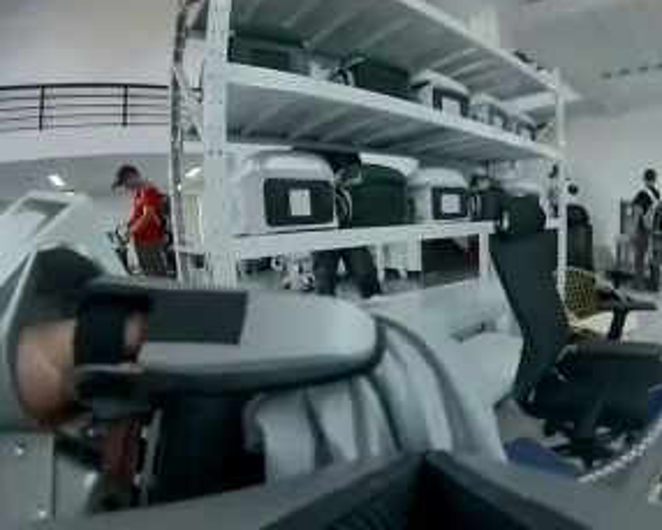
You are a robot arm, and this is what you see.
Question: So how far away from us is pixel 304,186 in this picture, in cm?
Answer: 110.6

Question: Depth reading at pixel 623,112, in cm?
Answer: 371.6

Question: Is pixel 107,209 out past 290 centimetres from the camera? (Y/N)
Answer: Y

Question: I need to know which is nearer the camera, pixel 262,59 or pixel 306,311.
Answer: pixel 306,311

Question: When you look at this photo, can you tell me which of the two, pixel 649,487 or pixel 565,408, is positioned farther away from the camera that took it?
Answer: pixel 565,408

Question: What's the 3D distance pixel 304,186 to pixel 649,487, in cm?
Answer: 109.0

